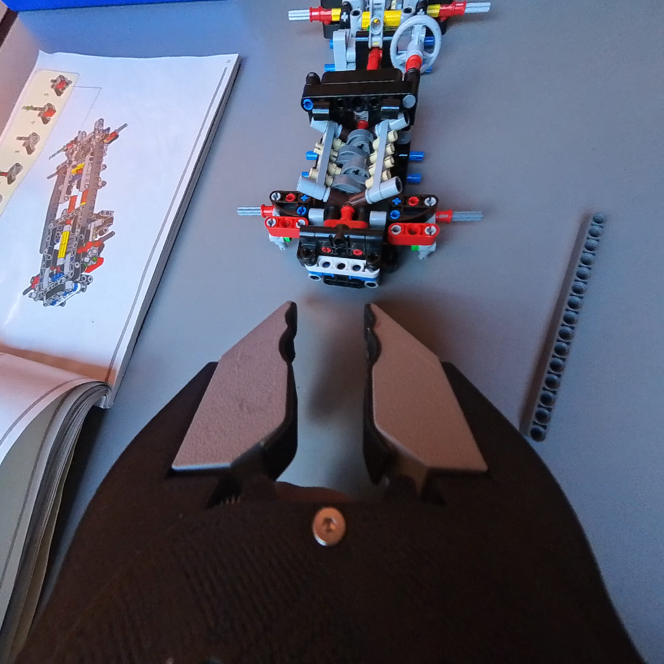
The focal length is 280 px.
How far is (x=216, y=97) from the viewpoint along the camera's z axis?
0.207 metres

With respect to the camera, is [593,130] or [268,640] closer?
[268,640]

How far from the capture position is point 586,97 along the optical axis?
16.7 cm

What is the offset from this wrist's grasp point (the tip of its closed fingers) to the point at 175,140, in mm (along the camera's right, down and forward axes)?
(-114, -125, 52)

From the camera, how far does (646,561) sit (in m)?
0.111

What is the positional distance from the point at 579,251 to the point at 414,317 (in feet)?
0.285

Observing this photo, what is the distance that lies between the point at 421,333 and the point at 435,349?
11 mm

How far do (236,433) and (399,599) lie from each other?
0.154ft

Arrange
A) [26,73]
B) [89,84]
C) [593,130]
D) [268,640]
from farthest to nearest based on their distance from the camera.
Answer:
[26,73], [89,84], [593,130], [268,640]

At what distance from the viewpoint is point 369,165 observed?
5.73 inches

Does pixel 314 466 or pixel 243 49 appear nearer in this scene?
pixel 314 466

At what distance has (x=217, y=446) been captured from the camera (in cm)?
6.7

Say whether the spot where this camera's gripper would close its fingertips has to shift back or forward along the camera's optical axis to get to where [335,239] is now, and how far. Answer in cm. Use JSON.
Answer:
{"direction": "back", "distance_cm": 2.3}

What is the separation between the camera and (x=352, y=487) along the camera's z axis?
0.134 m

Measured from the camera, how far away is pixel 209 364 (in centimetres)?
9.3

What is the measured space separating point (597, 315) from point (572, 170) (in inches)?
3.36

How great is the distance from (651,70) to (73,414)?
1.236 feet

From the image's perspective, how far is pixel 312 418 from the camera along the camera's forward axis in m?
0.145

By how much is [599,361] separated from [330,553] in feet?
0.505

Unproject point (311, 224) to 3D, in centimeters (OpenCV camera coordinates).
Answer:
(-1.1, -5.6, 14.6)

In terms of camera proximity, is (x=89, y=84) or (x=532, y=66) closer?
(x=532, y=66)

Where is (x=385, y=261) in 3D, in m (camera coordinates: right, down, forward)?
(0.028, -0.037, 0.148)

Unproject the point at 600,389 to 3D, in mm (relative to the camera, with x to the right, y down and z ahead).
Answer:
(124, 26, 128)

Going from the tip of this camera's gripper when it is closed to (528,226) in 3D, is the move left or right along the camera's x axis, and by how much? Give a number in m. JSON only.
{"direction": "right", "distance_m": 0.108}

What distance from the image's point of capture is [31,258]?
195 mm

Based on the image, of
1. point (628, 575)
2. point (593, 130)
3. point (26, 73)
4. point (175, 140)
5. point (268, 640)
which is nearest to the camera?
point (268, 640)

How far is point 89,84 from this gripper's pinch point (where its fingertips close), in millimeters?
294
